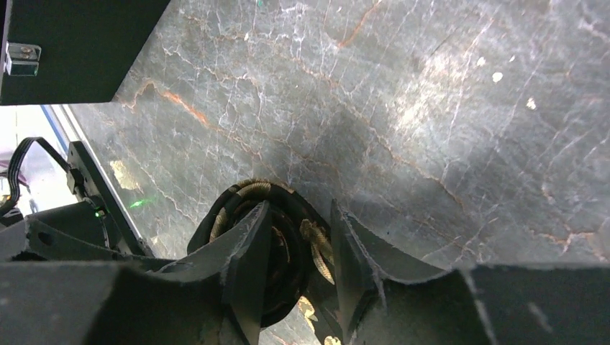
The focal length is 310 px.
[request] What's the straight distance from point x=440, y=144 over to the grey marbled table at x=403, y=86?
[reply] Somewhere around 2.7 centimeters.
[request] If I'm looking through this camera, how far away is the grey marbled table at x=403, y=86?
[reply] I'd say 12.2 centimeters.
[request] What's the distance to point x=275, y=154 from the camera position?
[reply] I'd say 17.2 centimeters.
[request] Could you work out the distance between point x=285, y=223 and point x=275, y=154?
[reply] Just about 4.0 centimeters.
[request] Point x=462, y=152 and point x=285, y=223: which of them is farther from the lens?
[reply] Looks like point x=285, y=223.
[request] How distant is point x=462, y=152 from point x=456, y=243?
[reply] They're about 3.6 centimeters apart.
